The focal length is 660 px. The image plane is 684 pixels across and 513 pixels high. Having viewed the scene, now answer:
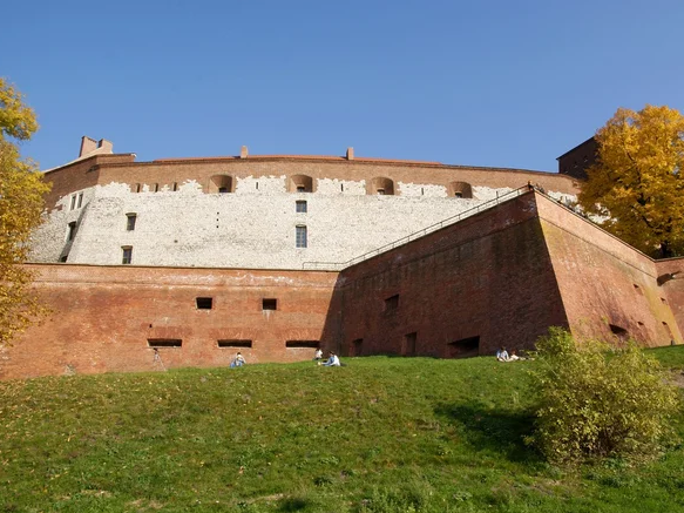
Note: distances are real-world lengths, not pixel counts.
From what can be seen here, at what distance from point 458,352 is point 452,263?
134 inches

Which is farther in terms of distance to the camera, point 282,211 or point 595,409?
point 282,211

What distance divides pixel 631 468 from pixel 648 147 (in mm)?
20360

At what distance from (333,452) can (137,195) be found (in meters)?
29.2

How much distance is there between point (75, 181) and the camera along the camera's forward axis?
133 feet

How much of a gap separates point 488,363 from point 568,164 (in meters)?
35.5

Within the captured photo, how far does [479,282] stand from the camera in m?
22.3

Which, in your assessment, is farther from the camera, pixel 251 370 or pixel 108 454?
pixel 251 370

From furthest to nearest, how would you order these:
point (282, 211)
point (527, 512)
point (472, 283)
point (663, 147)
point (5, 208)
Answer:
point (282, 211), point (663, 147), point (472, 283), point (5, 208), point (527, 512)

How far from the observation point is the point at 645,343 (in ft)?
72.4

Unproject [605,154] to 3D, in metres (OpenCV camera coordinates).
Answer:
(11.43, -4.42, 28.66)

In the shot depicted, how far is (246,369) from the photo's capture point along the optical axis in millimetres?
19083

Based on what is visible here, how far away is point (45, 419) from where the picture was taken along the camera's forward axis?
14531 mm

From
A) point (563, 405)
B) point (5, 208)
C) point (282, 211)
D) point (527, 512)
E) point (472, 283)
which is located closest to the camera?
point (527, 512)

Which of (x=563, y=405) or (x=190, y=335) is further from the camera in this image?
(x=190, y=335)

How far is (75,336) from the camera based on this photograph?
24.8 meters

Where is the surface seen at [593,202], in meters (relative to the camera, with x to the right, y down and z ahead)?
(11.26, -2.42, 29.68)

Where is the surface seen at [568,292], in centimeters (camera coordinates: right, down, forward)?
(681, 109, 1993)

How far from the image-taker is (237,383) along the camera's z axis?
16802mm

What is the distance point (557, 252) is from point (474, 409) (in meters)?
8.50

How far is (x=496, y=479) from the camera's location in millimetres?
10803

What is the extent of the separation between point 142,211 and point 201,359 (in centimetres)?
1483

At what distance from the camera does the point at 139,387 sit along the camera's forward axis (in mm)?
16672
